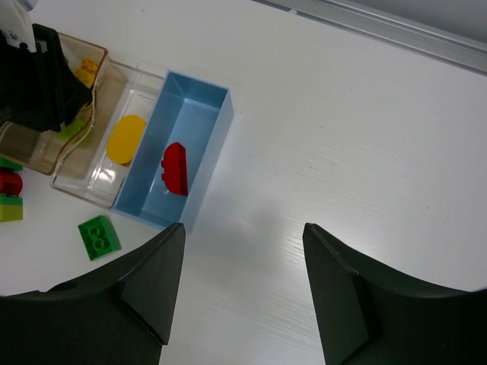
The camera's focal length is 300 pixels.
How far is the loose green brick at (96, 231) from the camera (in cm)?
37.1
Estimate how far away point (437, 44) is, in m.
0.405
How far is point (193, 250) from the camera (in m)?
0.374
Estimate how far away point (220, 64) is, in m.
0.407
